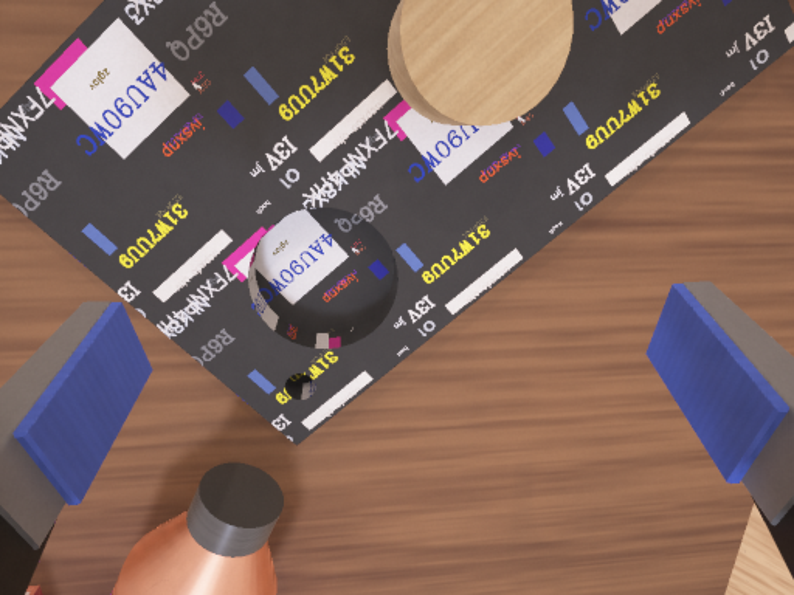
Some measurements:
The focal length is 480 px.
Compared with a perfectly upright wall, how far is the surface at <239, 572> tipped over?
47°
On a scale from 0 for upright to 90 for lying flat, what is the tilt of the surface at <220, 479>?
0°
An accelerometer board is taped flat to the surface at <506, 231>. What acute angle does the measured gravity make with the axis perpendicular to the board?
0°
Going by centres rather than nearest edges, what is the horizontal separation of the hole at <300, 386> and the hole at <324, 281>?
1.6 inches
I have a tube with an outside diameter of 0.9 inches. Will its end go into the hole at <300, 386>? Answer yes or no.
No
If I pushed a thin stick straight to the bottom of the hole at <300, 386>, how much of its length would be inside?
0.5 inches
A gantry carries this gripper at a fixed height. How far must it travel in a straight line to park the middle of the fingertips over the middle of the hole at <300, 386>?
2.3 inches
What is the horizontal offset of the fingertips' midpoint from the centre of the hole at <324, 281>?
0.8 inches
